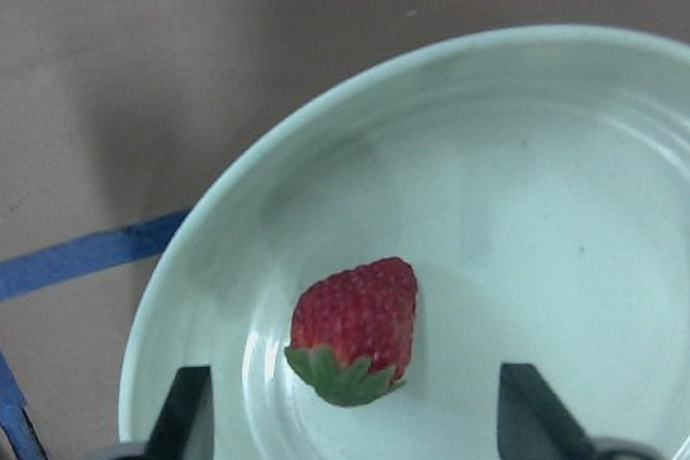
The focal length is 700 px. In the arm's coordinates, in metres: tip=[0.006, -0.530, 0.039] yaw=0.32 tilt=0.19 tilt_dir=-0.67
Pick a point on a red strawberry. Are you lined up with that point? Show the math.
Red strawberry: pixel (352, 320)
Where the gripper would land: (351, 374)
Offset right in the picture ≈ 0.002 m
Offset up in the picture ≈ 0.012 m
Picture right, in the arm's axes = (cos(yaw), sin(yaw)) = (cos(0.32), sin(0.32)) = (0.949, 0.315)
Picture up, in the arm's axes = (-sin(yaw), cos(yaw)) = (-0.315, 0.949)
Move = offset right × picture right + offset up × picture up = 0.002 × (0.949, 0.315) + 0.012 × (-0.315, 0.949) = (-0.002, 0.012) m
Goal = tip + move = (0.006, -0.530) + (-0.002, 0.012) = (0.004, -0.518) m
Distance to move = √((-0.002)² + 0.012²) = 0.012 m
Lined up (within 0.02 m)? 0.012 < 0.02, so yes
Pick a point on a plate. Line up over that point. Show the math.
Plate: pixel (570, 182)
Where the gripper would land: (351, 374)
Offset right in the picture ≈ 0.061 m
Offset up in the picture ≈ 0.038 m
Picture right, in the arm's axes = (cos(yaw), sin(yaw)) = (cos(0.32), sin(0.32)) = (0.949, 0.315)
Picture up, in the arm's axes = (-sin(yaw), cos(yaw)) = (-0.315, 0.949)
Move = offset right × picture right + offset up × picture up = 0.061 × (0.949, 0.315) + 0.038 × (-0.315, 0.949) = (0.046, 0.055) m
Goal = tip + move = (0.006, -0.530) + (0.046, 0.055) = (0.052, -0.475) m
Distance to move = √(0.046² + 0.055²) = 0.072 m
Lined up already (within 0.02 m)? 0.072 ≥ 0.02, so no
